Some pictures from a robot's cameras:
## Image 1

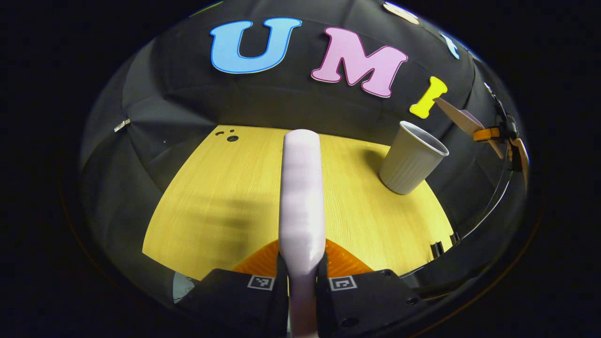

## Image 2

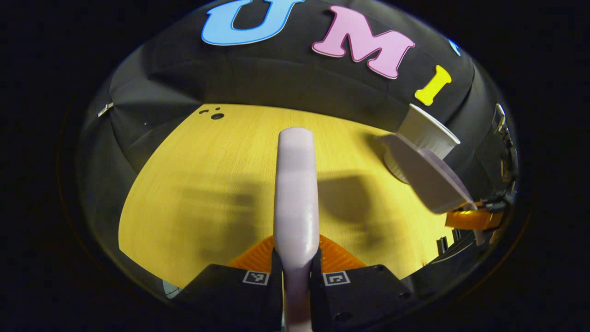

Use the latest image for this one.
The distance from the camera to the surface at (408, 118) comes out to thirty-one centimetres.
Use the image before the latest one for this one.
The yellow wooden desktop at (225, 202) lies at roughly thirty-seven centimetres from the camera.
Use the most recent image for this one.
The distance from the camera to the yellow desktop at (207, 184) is twenty-seven centimetres.
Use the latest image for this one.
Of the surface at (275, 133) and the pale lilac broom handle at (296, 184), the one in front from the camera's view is the pale lilac broom handle at (296, 184).
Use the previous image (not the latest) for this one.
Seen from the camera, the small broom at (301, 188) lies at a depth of twelve centimetres.
